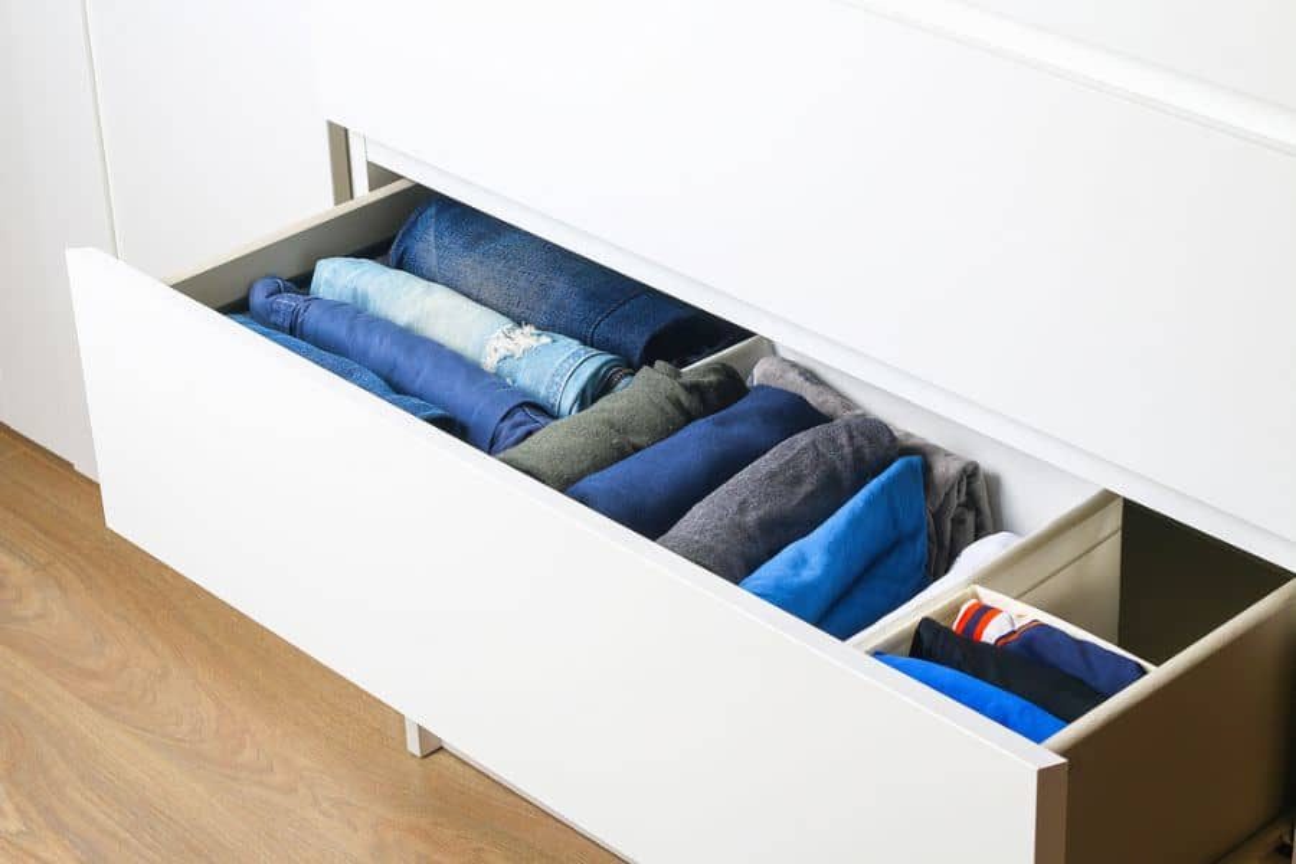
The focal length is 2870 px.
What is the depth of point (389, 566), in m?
2.217
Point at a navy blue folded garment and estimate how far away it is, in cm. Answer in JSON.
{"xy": [552, 285], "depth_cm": 247.7}
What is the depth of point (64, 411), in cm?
312.6
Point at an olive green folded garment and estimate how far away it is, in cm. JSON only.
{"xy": [624, 422], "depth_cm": 230.3}
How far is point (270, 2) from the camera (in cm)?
253.0
